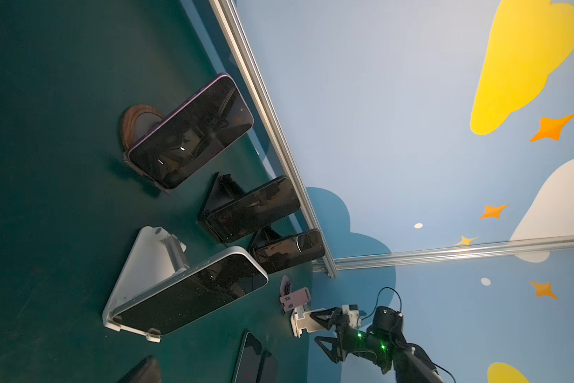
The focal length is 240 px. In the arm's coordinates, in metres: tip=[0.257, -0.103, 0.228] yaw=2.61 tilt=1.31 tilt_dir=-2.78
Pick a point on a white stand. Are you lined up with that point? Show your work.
White stand: at (155, 259)
Going straight down, the gripper lands at: (12, 340)
Offset right in the image ≈ 0.099 m
Offset up in the image ≈ 0.077 m
Image right, in the arm's axes = (cos(yaw), sin(yaw)) = (cos(2.61), sin(2.61)) = (-0.862, 0.507)
Image up, in the arm's axes = (-sin(yaw), cos(yaw)) = (-0.507, -0.862)
Move = offset right × image right + offset up × image up = 0.099 × (-0.862, 0.507) + 0.077 × (-0.507, -0.862) = (-0.124, -0.016) m
Goal = tip + move = (0.257, -0.103) + (-0.124, -0.016) = (0.133, -0.119) m
Length of the move = √((-0.124)² + (-0.016)²) = 0.125 m
Lined up (within 0.02 m)? 0.125 ≥ 0.02, so no
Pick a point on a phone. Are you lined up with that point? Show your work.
Phone: at (211, 119)
Going straight down, the gripper lands at: (12, 340)
Offset right in the image ≈ 0.060 m
Offset up in the image ≈ 0.208 m
Image right, in the arm's axes = (cos(yaw), sin(yaw)) = (cos(2.61), sin(2.61)) = (-0.862, 0.507)
Image up, in the arm's axes = (-sin(yaw), cos(yaw)) = (-0.507, -0.862)
Move = offset right × image right + offset up × image up = 0.060 × (-0.862, 0.507) + 0.208 × (-0.507, -0.862) = (-0.157, -0.149) m
Goal = tip + move = (0.257, -0.103) + (-0.157, -0.149) = (0.100, -0.252) m
Length of the move = √((-0.157)² + (-0.149)²) = 0.216 m
Lined up (within 0.02 m)? 0.216 ≥ 0.02, so no
